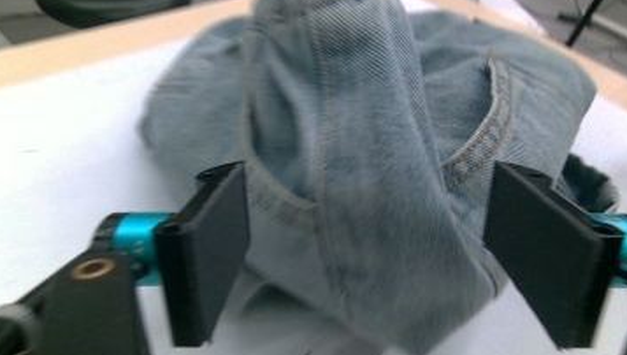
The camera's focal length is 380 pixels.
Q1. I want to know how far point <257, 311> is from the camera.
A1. Close to 16.9 cm.

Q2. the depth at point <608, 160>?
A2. 28.4 cm, roughly.

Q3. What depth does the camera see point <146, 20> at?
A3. Approximately 34.2 cm.

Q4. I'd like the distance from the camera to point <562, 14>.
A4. Looks like 220.0 cm.

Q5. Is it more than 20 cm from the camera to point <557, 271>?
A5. No.

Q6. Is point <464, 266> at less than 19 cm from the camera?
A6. Yes.

